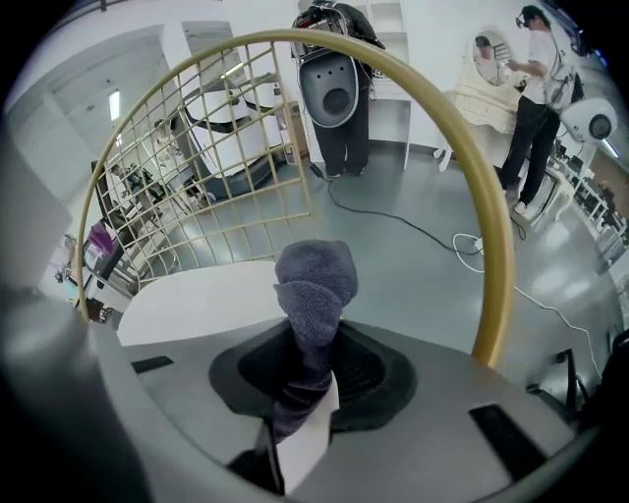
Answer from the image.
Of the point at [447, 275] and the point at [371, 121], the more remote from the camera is the point at [371, 121].
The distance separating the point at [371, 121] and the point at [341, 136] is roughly 690 mm.
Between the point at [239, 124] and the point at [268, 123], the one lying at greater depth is the point at [268, 123].
